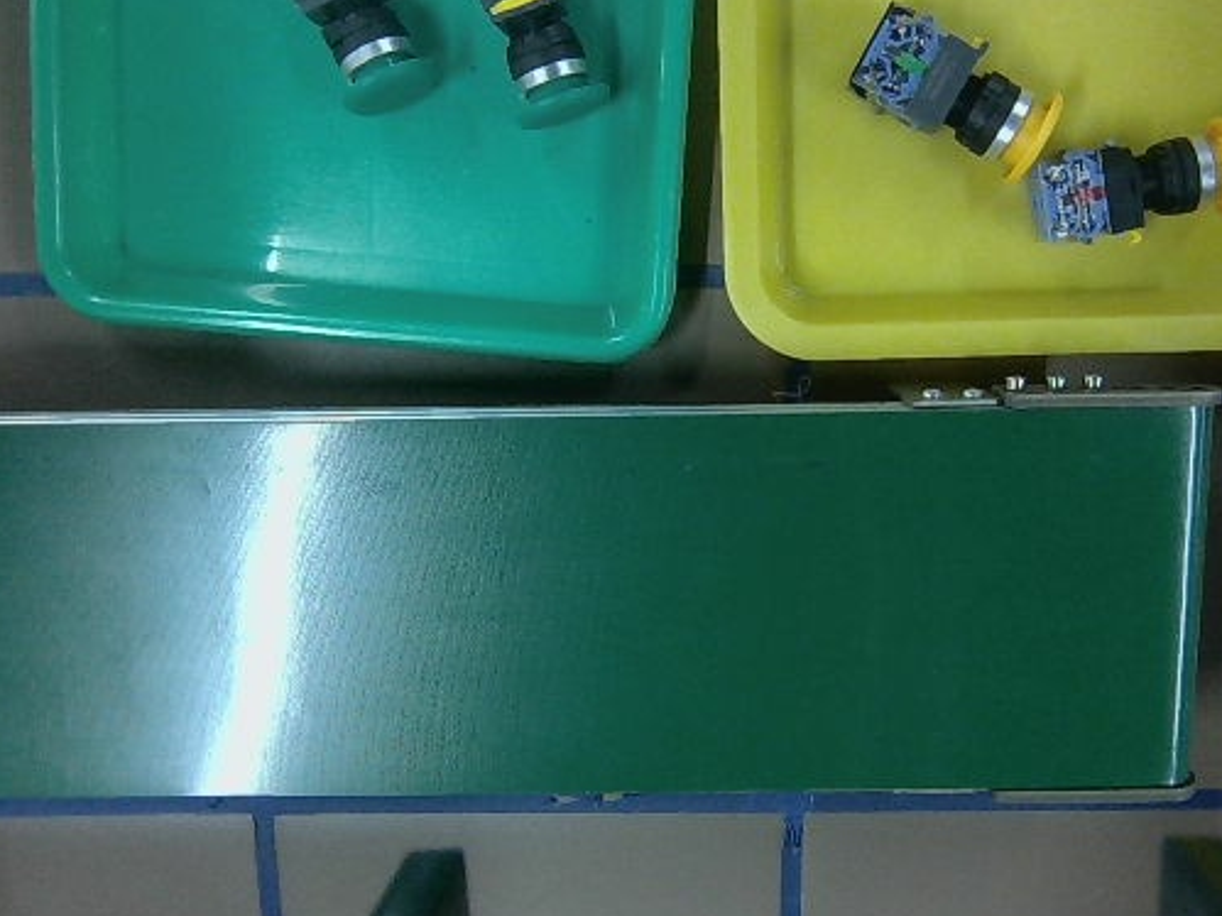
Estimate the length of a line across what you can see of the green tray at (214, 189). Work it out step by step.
Actual size ≈ 25.1 cm
Opposite edges: (35, 115), (684, 115)
Apparent size = 684 - 35 = 649 px
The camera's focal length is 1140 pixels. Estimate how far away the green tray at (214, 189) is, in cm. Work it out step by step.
Depth = focal length * actual size / apparent size = 1140 * 25.1 / 649 = 44.1 cm
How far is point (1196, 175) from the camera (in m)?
0.434
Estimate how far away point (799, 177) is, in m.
0.466
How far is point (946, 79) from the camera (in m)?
0.430
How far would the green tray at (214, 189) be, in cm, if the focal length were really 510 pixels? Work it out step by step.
Depth = focal length * actual size / apparent size = 510 * 25.1 / 649 = 19.7 cm
